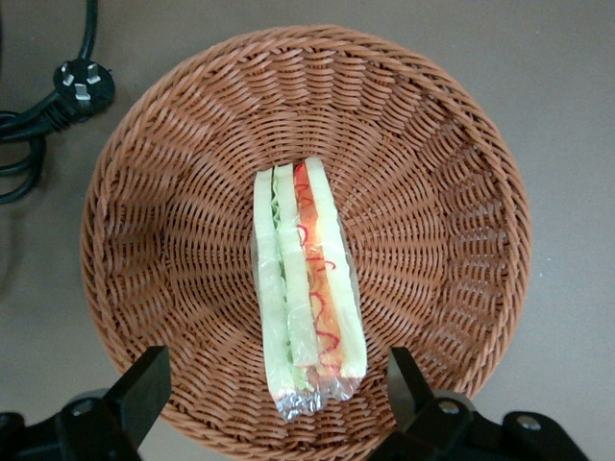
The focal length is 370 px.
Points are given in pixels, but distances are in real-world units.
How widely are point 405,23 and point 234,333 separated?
0.270m

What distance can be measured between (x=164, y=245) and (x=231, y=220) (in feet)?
0.181

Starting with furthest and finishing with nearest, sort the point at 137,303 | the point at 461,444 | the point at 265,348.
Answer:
the point at 137,303 → the point at 265,348 → the point at 461,444

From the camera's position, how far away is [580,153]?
0.962 feet

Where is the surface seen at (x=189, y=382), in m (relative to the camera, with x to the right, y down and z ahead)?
(-0.087, 0.107, 0.269)

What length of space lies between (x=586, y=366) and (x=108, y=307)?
0.378 m

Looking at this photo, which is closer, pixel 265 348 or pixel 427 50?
pixel 265 348

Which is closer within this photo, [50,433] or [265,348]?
[50,433]

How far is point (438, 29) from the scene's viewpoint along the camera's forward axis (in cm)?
28.1

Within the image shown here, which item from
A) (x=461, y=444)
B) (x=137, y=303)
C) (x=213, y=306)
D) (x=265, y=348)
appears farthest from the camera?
(x=213, y=306)

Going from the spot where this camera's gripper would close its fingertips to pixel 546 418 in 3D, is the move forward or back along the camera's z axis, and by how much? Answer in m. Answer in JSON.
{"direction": "back", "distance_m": 0.066}

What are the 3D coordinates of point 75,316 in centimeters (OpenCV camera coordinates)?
(-19.0, 6.6, 30.0)

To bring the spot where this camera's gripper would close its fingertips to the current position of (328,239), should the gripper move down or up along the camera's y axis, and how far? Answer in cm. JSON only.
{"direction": "up", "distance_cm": 5.0}

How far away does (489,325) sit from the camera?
25.0 centimetres

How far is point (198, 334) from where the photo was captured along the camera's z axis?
0.289 meters

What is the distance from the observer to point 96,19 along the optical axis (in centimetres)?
27.3

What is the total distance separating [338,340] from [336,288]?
1.12 inches

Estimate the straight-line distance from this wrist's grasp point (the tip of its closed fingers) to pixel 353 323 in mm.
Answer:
42

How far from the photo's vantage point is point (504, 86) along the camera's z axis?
11.29 inches

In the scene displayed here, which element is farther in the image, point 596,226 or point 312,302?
point 596,226

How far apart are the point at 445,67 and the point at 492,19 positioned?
5.0cm

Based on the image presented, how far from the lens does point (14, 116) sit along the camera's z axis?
0.880ft

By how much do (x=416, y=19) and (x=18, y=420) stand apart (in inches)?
12.69

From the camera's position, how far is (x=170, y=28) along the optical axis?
277 millimetres

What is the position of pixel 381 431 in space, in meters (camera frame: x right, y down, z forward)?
(0.049, 0.137, 0.259)

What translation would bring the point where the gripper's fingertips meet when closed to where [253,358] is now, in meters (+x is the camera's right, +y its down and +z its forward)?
(-0.032, 0.043, 0.126)

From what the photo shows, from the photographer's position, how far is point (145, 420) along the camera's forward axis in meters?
0.126
